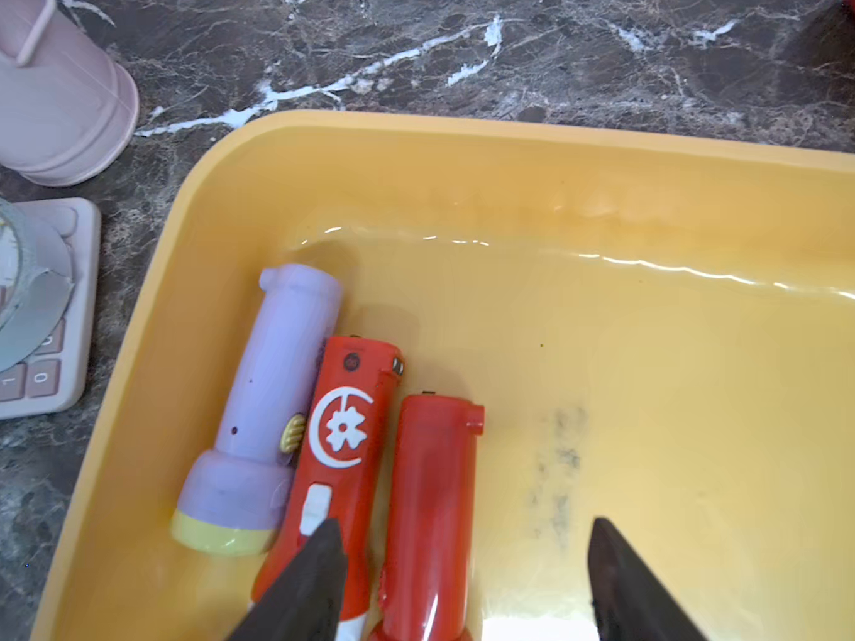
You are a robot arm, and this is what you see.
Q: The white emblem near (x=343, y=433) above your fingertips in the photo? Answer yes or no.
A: Yes.
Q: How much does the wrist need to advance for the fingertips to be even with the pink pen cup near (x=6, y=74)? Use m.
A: Around 0.18 m forward.
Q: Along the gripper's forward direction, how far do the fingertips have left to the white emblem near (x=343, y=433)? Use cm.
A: 8 cm ahead.
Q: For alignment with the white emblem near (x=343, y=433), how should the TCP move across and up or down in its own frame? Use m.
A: Go 0.05 m to the left and 0.04 m down.
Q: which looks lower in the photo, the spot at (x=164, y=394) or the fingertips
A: In the photo, the fingertips appear lower than the spot at (x=164, y=394).
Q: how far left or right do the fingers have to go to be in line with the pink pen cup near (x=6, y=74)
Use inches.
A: Looks like 9 in to the left.
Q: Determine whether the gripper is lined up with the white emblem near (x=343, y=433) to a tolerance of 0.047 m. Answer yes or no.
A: No.
